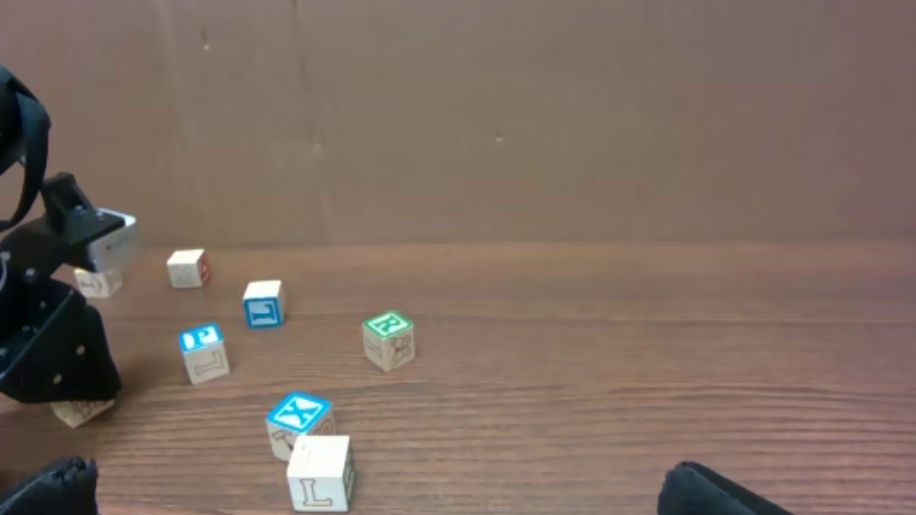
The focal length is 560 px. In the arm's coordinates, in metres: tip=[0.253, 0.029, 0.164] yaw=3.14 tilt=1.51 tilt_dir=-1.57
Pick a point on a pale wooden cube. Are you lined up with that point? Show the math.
Pale wooden cube: pixel (386, 329)
Going straight down, the gripper lands: below the image
Gap right in the image ≈ -0.017 m
Gap up in the image ≈ 0.282 m
Image right, in the arm's axes = (cos(yaw), sin(yaw)) = (cos(3.14), sin(3.14)) = (-1.000, 0.002)
Image up, in the arm's axes = (-sin(yaw), cos(yaw)) = (-0.002, -1.000)
Move = gap right × image right + gap up × image up = -0.017 × (-1.000, 0.002) + 0.282 × (-0.002, -1.000) = (0.016, -0.282) m
Target = tip + move = (0.253, 0.029) + (0.016, -0.282) = (0.269, -0.253) m
Length of the move = √(0.016² + (-0.282)²) = 0.282 m
Lined up (within 0.02 m)? 0.282 ≥ 0.02, so no
